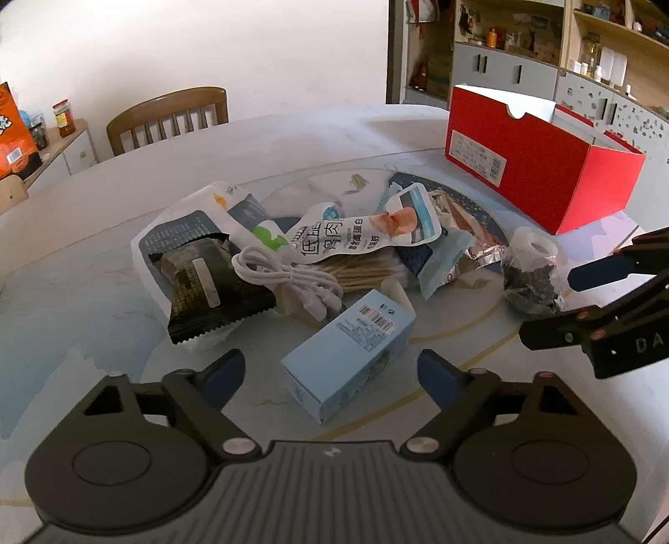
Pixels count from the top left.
(1) Camera-to-spot at pixel [486, 154] range? (in meters) Leave out the unit.
Solution: 0.315
(2) For this image, determine the depth of the spot at pixel [305, 97]. (in meters) Leave out the unit.
Solution: 1.101
(3) ok so the spot at pixel [425, 329] and the spot at pixel [453, 129], which one is further away from the camera in this shot
Solution: spot at pixel [453, 129]
(4) Checking: how far is the spot at pixel [425, 329] from the spot at pixel [305, 97]? (in meters) Leave out the unit.
Solution: 1.205
